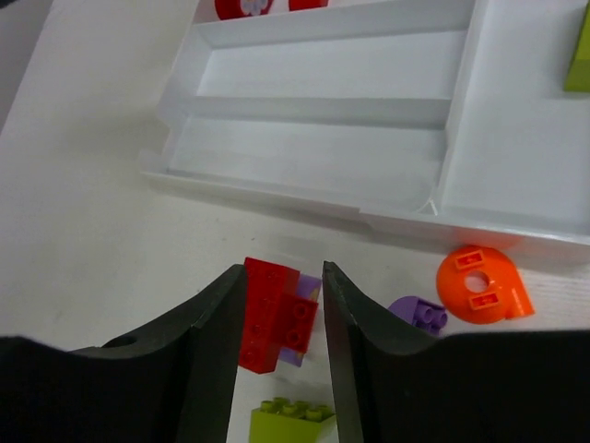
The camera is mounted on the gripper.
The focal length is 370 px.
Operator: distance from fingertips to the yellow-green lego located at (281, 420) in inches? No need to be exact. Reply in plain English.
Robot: Straight-line range from the fingertips to the yellow-green lego located at (281, 420): 5 in.
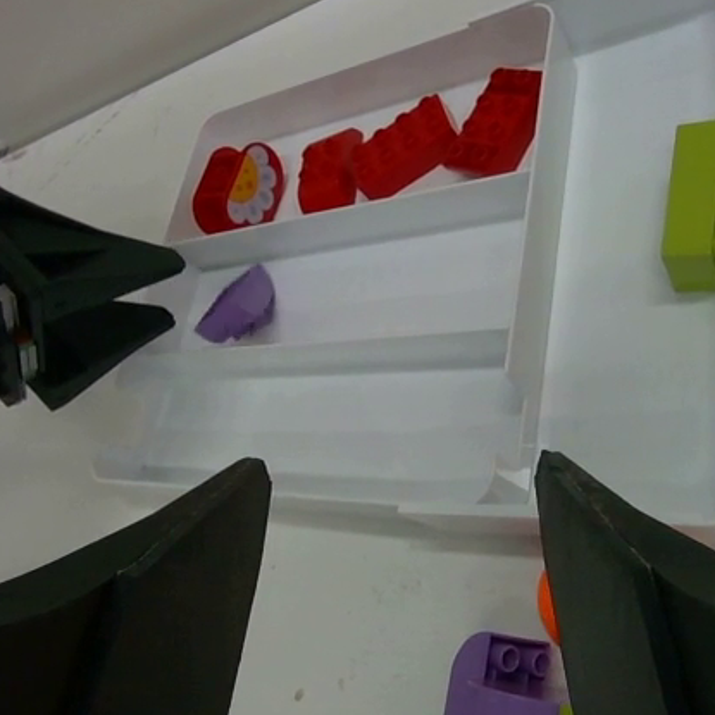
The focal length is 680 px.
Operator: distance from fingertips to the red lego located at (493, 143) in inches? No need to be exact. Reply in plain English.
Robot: Straight-line range from the fingertips to the red lego located at (493, 143): 10 in.
